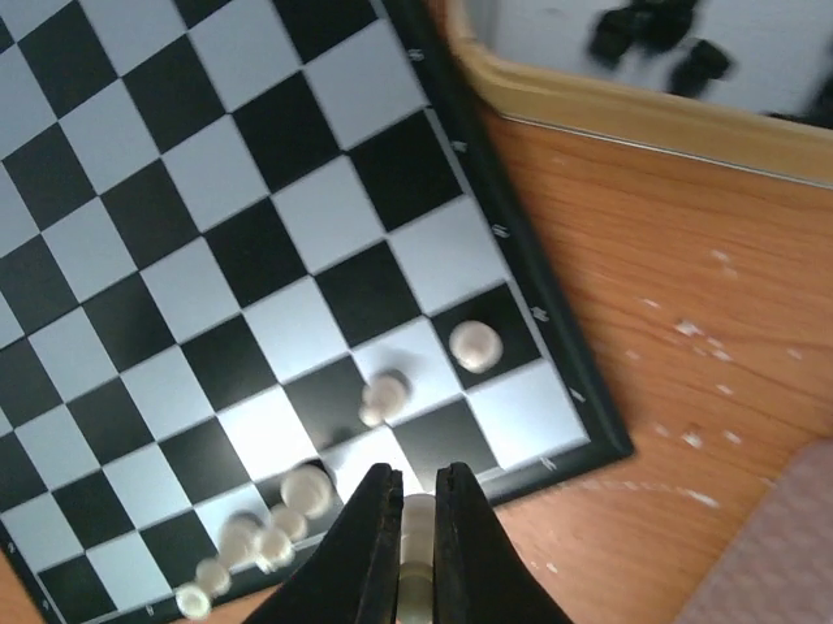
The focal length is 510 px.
Roughly how far is the board near 258,202 from the cream-white pawn near 475,345 in the actual scene, in inches? Round it. 4
Please tell me the depth of the cream-white pawn near 475,345 as seen from the camera. Give it in inches. Round it. 7
How much distance separates the camera from the board near 258,202, in inches? Round it. 7
Measured side to side, is the cream-white pawn near 475,345 larger than 0.3in? Yes or no? yes
